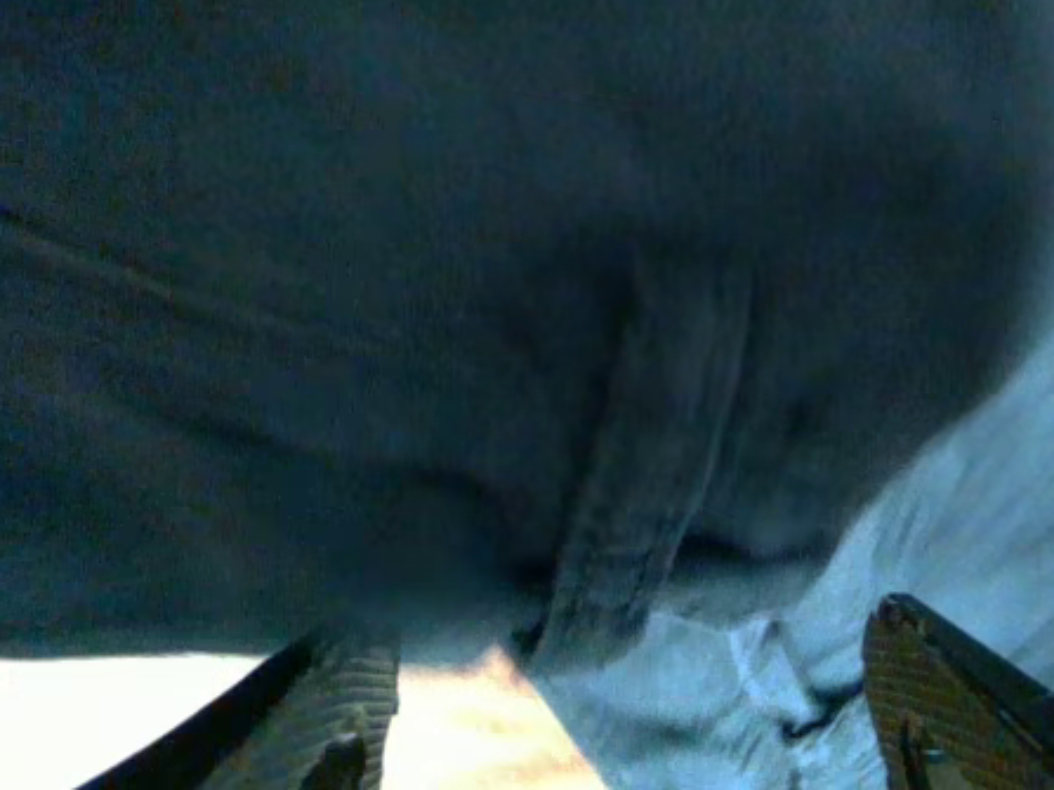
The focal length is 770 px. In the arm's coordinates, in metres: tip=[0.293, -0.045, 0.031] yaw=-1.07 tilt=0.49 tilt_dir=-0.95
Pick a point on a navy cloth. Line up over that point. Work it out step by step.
Navy cloth: at (604, 303)
Spot straight below the gripper: (504, 471)
Gap right in the image: about 0.018 m
Gap up in the image: about 0.029 m
Image right, in the arm's axes = (cos(yaw), sin(yaw)) = (cos(-1.07), sin(-1.07)) = (0.480, -0.877)
Image up, in the arm's axes = (-sin(yaw), cos(yaw)) = (0.877, 0.480)
Move = gap right * image right + gap up * image up = 0.018 * (0.480, -0.877) + 0.029 * (0.877, 0.480) = (0.034, -0.002) m
Target = tip + move = (0.293, -0.045) + (0.034, -0.002) = (0.327, -0.047) m
Length of the move = sqrt(0.034^2 + (-0.002)^2) = 0.034 m
Lined up already (within 0.02 m)? 0.034 >= 0.02, so no
